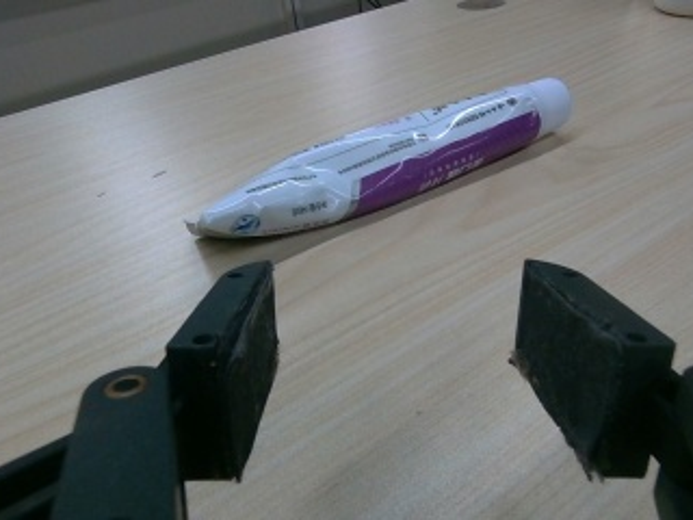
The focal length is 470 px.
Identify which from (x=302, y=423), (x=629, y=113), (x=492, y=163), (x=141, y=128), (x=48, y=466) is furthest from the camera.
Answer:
(x=141, y=128)

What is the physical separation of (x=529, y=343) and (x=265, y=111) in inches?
10.72

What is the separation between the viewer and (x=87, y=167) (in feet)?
0.941

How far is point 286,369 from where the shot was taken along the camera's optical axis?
6.09 inches

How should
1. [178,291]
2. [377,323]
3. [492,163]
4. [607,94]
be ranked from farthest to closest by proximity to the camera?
[607,94] → [492,163] → [178,291] → [377,323]

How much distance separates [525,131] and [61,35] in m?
1.491

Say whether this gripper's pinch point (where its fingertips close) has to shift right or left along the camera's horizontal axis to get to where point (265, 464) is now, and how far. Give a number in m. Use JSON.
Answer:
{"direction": "left", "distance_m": 0.036}

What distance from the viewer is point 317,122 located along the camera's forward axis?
0.978ft

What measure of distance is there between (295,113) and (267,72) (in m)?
0.096

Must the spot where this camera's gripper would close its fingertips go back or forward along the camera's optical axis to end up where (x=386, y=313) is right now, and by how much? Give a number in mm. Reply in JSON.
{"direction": "forward", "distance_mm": 55}

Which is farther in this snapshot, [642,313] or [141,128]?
[141,128]

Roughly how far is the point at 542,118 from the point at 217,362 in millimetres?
212

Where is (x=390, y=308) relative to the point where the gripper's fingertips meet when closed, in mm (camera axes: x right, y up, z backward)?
(3, -10, -56)

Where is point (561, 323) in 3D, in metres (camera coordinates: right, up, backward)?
(0.039, -0.011, -0.082)

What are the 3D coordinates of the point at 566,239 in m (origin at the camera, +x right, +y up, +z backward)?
(0.088, 0.008, -0.185)

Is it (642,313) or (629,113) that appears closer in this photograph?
(642,313)

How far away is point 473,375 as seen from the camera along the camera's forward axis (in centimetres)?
14.4

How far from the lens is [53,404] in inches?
6.13

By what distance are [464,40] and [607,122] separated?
180 mm

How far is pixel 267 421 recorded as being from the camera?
141mm

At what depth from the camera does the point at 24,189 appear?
27.4 centimetres

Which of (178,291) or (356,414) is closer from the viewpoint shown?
(356,414)

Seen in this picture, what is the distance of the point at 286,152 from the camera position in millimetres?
272

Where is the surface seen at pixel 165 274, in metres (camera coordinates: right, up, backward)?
(-0.076, -0.006, -0.201)

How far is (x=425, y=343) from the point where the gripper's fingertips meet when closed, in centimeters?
4.9

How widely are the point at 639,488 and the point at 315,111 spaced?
0.887ft

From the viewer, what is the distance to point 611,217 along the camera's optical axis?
0.192 m
